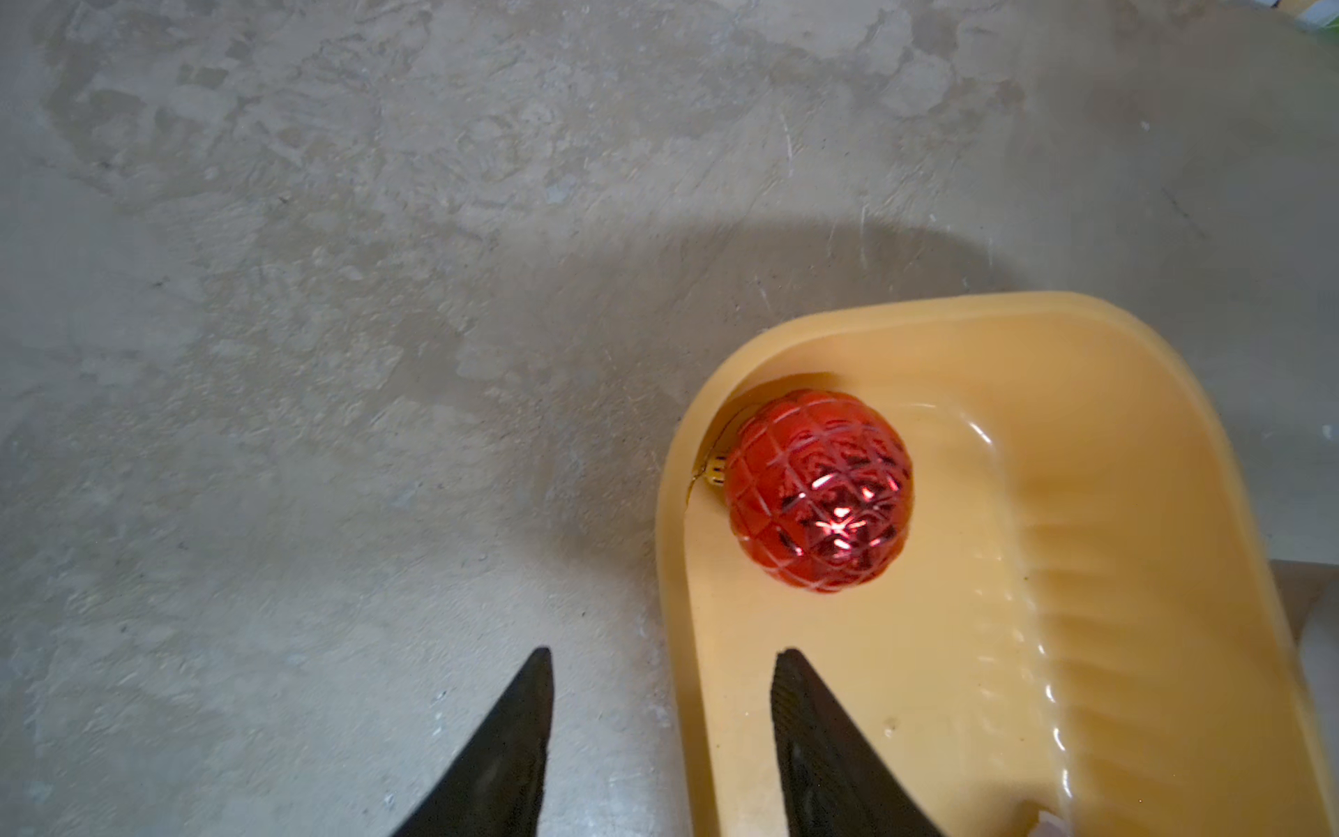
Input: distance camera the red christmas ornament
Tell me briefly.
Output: About 4.8in.
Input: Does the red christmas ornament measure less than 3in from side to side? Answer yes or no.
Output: yes
